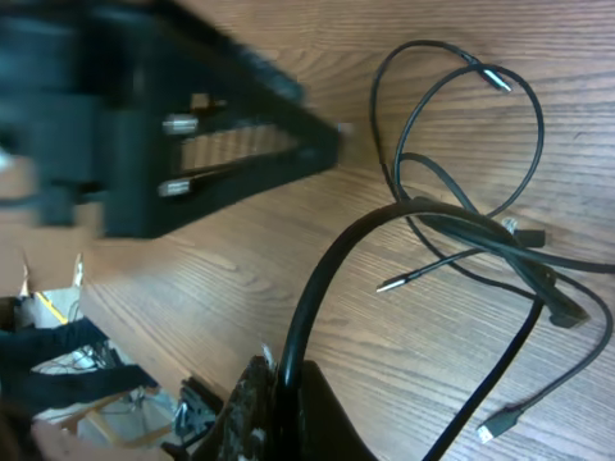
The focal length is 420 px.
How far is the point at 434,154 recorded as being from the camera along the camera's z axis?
396 mm

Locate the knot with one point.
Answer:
(477, 237)

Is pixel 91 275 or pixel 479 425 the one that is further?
pixel 91 275

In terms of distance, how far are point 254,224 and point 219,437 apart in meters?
0.49

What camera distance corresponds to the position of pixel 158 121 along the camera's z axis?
0.389 ft

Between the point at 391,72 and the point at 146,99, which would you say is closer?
the point at 146,99

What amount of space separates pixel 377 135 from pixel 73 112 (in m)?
0.35

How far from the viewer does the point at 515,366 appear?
1.186ft

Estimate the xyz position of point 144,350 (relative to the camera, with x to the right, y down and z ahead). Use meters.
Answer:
(-0.291, 0.213, 0.729)

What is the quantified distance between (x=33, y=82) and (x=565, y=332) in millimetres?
382

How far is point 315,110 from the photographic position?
479 mm

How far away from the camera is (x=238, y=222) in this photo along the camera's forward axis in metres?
0.56

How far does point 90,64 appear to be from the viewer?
116 millimetres

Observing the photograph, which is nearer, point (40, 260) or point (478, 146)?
point (478, 146)

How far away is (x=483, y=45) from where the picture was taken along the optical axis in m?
0.37

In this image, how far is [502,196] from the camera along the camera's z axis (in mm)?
362

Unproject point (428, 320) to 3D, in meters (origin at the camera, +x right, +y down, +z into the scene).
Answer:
(0.117, 0.088, 0.408)

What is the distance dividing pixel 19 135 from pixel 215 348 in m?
0.52
